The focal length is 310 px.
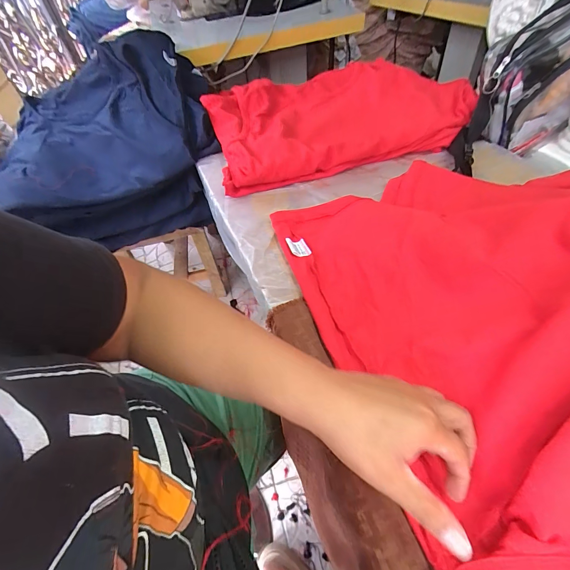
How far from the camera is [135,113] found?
2.145 feet

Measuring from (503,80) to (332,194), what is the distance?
30.8 centimetres

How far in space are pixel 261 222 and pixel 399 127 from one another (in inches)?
12.04

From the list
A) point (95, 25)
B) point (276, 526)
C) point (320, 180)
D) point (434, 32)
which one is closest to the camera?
point (320, 180)

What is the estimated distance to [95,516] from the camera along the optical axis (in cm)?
15.0

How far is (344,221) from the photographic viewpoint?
17.61 inches

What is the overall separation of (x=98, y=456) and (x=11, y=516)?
0.129 ft

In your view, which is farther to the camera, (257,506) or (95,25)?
(95,25)

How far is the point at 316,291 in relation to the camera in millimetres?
374

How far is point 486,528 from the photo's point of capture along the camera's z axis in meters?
0.215

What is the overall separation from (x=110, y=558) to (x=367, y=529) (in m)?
0.190

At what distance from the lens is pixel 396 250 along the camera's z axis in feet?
1.186

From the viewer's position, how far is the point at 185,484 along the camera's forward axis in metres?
0.237

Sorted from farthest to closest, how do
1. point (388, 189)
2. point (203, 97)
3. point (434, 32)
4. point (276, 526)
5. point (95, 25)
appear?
point (95, 25) > point (434, 32) > point (276, 526) > point (203, 97) > point (388, 189)

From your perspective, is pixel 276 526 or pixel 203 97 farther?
pixel 276 526

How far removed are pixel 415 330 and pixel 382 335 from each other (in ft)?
0.108

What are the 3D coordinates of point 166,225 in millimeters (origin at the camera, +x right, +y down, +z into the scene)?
(-295, -149, 772)

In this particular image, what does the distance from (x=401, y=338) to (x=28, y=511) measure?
29.3 cm

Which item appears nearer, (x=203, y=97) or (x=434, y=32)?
(x=203, y=97)

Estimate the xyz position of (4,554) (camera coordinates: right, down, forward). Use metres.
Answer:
(-0.110, 0.106, 0.122)

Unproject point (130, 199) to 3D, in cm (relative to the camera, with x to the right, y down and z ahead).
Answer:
(-34.2, -19.0, 68.6)

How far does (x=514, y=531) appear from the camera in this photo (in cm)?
20.0

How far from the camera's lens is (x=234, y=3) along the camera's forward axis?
2.637 feet
